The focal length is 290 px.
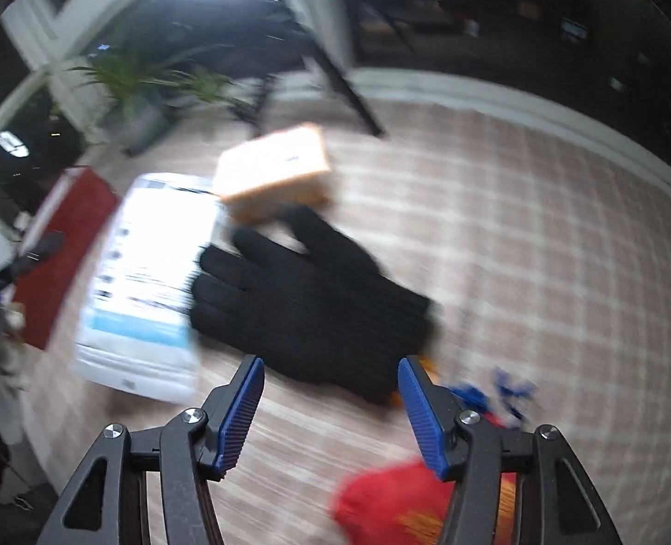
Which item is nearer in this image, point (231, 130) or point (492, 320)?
point (492, 320)

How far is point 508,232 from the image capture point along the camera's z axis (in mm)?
242

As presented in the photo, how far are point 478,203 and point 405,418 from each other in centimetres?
21.8

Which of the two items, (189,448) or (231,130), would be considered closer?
(189,448)

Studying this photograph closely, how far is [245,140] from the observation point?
1.273 feet

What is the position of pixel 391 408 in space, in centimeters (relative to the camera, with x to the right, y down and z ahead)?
(4.2, 10.1, 19.3)

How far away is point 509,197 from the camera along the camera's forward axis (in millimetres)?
261

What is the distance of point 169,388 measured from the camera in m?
0.21

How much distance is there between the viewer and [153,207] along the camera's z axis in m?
0.29

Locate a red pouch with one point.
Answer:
(398, 516)

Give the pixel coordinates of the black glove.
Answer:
[310, 303]

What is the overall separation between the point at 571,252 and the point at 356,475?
0.936 ft

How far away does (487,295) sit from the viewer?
0.22 meters

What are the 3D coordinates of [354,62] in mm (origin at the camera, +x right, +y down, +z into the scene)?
(31, -332, 363)

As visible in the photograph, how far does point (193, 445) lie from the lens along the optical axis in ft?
0.20

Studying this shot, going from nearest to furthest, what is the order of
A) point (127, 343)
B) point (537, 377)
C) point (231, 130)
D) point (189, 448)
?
point (189, 448) < point (537, 377) < point (127, 343) < point (231, 130)

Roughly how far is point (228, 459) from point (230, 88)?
57.1cm

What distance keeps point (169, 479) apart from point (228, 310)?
19.1 cm

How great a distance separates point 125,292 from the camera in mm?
221
